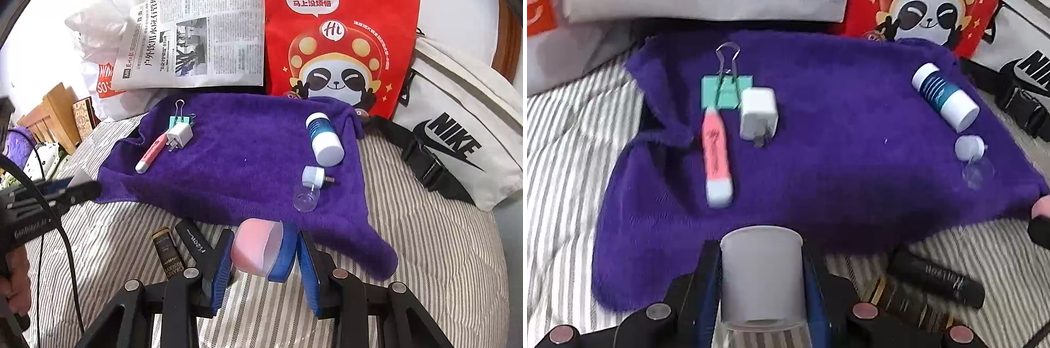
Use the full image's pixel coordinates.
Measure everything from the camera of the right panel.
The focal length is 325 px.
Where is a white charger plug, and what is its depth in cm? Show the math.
Position in the image: (759, 113)
Edges: (758, 87), (758, 145)
Span in the image = 145 - 87 = 58 px
Physical span ≈ 4.4 cm
Depth = focal length · physical span / span in the image = 325 · 4.4 / 58 = 24.7 cm
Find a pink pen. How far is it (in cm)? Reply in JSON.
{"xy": [716, 160], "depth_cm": 21.6}
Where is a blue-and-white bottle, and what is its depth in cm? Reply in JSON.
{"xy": [945, 97], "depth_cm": 27.9}
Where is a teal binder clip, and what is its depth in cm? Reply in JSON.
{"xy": [726, 89], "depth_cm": 26.1}
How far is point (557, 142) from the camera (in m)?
0.234
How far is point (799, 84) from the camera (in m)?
0.299
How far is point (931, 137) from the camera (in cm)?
27.5
